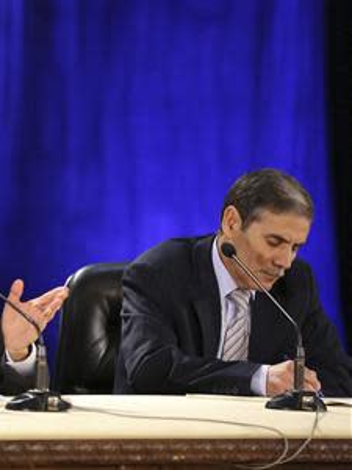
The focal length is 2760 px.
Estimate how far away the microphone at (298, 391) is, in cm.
628.1
